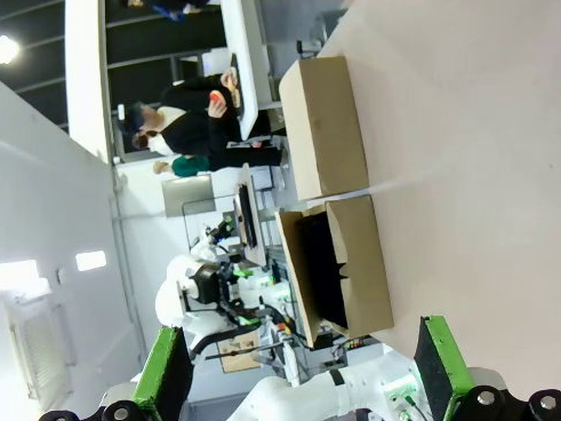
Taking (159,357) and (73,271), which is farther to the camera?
(73,271)

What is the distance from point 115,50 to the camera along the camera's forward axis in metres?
5.358

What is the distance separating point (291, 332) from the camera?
7.935ft

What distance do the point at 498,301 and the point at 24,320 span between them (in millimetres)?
2949

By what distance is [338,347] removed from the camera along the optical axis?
8.167 feet

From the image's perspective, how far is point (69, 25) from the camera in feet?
15.922

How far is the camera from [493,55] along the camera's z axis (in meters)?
0.348

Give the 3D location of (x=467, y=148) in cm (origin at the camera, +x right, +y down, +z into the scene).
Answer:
(20.4, -6.9, 42.3)

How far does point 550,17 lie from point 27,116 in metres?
3.747

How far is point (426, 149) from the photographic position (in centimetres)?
50.6

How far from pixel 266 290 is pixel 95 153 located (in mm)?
3697

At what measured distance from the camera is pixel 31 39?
15.388ft

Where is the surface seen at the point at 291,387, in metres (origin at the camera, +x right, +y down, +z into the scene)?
(0.027, 0.400, 0.893)

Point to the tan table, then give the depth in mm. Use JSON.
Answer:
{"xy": [505, 136], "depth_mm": 357}

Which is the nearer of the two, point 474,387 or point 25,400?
point 474,387

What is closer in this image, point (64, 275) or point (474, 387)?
point (474, 387)

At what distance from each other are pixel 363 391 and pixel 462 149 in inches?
26.74

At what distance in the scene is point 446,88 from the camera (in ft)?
1.442
